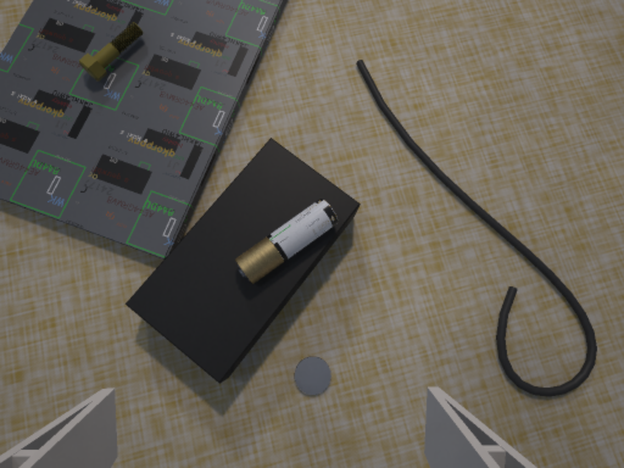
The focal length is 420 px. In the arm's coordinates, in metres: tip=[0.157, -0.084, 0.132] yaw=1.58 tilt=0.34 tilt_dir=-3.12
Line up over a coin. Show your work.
Coin: at (312, 375)
Where the gripper would land: (285, 374)
Error right in the picture ≈ 0.014 m
Error up in the picture ≈ 0.000 m
Picture right, in the arm's axes = (cos(yaw), sin(yaw)) = (cos(1.58), sin(1.58)) = (-0.009, 1.000)
Picture up, in the arm's axes = (-sin(yaw), cos(yaw)) = (-1.000, -0.009)
Move = error right × picture right + error up × picture up = 0.014 × (-0.009, 1.000) + 0.000 × (-1.000, -0.009) = (0.000, 0.014) m
New position = tip + move = (0.157, -0.084) + (0.000, 0.014) = (0.157, -0.070) m
Distance to move = √(0.000² + 0.014²) = 0.014 m
Lined up before the move (within 0.02 m)? 0.014 < 0.02, so yes
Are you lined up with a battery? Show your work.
Battery: at (287, 240)
Where the gripper would land: (285, 374)
Error right in the picture ≈ 0.001 m
Error up in the picture ≈ 0.062 m
Picture right, in the arm's axes = (cos(yaw), sin(yaw)) = (cos(1.58), sin(1.58)) = (-0.009, 1.000)
Picture up, in the arm's axes = (-sin(yaw), cos(yaw)) = (-1.000, -0.009)
Move = error right × picture right + error up × picture up = 0.001 × (-0.009, 1.000) + 0.062 × (-1.000, -0.009) = (-0.062, 0.000) m
New position = tip + move = (0.157, -0.084) + (-0.062, 0.000) = (0.095, -0.084) m
Distance to move = √((-0.062)² + 0.000²) = 0.062 m
Lined up (within 0.02 m)? 0.062 ≥ 0.02, so no
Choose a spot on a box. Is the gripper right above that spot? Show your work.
Box: at (209, 274)
Where the gripper would land: (285, 374)
Error right in the picture ≈ -0.037 m
Error up in the picture ≈ 0.048 m
Picture right, in the arm's axes = (cos(yaw), sin(yaw)) = (cos(1.58), sin(1.58)) = (-0.009, 1.000)
Picture up, in the arm's axes = (-sin(yaw), cos(yaw)) = (-1.000, -0.009)
Move = error right × picture right + error up × picture up = -0.037 × (-0.009, 1.000) + 0.048 × (-1.000, -0.009) = (-0.048, -0.037) m
New position = tip + move = (0.157, -0.084) + (-0.048, -0.037) = (0.109, -0.121) m
Distance to move = √((-0.048)² + (-0.037)²) = 0.061 m
Lined up (within 0.02 m)? 0.061 ≥ 0.02, so no
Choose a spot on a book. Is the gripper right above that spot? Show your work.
Book: at (129, 121)
Where the gripper would land: (285, 374)
Error right in the picture ≈ -0.089 m
Error up in the picture ≈ 0.136 m
Picture right, in the arm's axes = (cos(yaw), sin(yaw)) = (cos(1.58), sin(1.58)) = (-0.009, 1.000)
Picture up, in the arm's axes = (-sin(yaw), cos(yaw)) = (-1.000, -0.009)
Move = error right × picture right + error up × picture up = -0.089 × (-0.009, 1.000) + 0.136 × (-1.000, -0.009) = (-0.135, -0.090) m
New position = tip + move = (0.157, -0.084) + (-0.135, -0.090) = (0.022, -0.174) m
Distance to move = √((-0.135)² + (-0.090)²) = 0.162 m
Lined up (within 0.02 m)? 0.162 ≥ 0.02, so no
